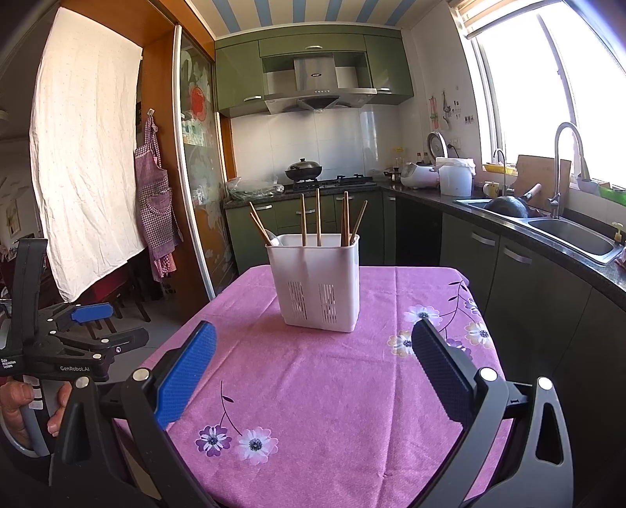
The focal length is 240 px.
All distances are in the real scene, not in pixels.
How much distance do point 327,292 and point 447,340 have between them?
219mm

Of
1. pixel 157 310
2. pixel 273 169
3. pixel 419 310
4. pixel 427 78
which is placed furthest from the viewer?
pixel 273 169

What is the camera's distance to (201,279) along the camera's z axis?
1.422m

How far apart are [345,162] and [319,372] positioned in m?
2.264

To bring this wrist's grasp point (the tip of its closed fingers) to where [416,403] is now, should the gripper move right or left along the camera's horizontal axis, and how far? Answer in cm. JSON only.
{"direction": "right", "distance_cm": 13.1}

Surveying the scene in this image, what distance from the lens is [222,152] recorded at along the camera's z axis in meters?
1.880

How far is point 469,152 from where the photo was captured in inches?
51.77

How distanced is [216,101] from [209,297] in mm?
1639

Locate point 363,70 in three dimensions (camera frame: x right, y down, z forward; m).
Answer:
(0.492, -1.768, 1.727)

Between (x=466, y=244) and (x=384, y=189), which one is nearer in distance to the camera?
(x=466, y=244)

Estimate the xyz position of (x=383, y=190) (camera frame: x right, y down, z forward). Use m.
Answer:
(0.570, -0.536, 1.797)

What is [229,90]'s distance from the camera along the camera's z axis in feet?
5.301

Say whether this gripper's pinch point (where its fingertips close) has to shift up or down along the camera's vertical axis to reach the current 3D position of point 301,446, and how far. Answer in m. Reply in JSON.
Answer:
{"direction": "down", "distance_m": 0.176}

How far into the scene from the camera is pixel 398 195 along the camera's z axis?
1.501 metres

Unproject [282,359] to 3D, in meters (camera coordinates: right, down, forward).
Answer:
(-0.045, 0.160, 0.355)

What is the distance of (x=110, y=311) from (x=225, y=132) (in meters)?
2.200

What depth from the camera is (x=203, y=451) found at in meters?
0.198

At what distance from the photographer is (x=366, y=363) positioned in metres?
0.325

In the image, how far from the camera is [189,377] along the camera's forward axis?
0.085m

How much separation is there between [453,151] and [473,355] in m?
1.730

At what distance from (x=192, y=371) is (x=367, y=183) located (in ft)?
6.993

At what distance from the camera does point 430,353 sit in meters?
0.091

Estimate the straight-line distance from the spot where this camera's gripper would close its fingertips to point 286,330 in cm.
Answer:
31.4

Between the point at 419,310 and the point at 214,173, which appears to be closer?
the point at 419,310

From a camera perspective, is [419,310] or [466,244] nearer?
[419,310]

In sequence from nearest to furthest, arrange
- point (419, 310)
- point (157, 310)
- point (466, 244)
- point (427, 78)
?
1. point (419, 310)
2. point (466, 244)
3. point (427, 78)
4. point (157, 310)

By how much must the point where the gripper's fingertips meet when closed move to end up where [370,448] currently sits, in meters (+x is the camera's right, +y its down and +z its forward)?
(0.064, 0.172, 0.068)
